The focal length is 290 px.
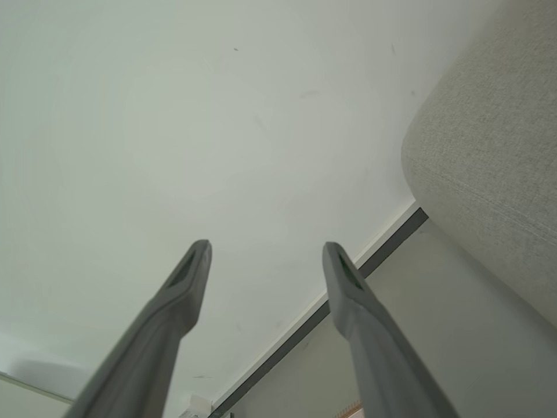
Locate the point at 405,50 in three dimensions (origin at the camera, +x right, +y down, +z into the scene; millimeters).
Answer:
(243, -306, 568)

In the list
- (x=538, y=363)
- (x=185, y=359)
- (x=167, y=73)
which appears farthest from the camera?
(x=185, y=359)

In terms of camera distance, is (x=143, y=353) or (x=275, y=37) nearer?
(x=143, y=353)

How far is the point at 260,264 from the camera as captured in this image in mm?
744

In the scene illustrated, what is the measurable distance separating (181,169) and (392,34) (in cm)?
49.9

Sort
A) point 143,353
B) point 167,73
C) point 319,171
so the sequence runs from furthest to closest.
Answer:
1. point 319,171
2. point 167,73
3. point 143,353

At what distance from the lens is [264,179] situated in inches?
25.61

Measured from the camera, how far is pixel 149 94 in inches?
22.17

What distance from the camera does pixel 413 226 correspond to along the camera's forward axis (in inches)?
28.68

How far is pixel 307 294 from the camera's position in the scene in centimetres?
79.9

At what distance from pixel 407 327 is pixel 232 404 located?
2.403 feet

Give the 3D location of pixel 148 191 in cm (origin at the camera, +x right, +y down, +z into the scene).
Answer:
(-30.2, -4.1, 64.2)

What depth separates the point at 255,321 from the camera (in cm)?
82.6

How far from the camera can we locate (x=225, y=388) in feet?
3.106

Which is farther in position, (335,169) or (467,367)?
(335,169)

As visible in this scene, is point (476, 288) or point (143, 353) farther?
point (476, 288)

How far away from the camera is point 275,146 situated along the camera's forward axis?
624mm

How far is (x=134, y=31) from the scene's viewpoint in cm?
51.8

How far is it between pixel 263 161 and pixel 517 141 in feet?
1.530

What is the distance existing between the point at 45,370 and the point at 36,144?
30.95 inches

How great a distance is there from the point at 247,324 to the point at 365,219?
18.32 inches

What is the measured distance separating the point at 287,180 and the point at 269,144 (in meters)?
0.091

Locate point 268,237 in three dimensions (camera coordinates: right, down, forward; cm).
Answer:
(-2.9, 7.3, 71.3)
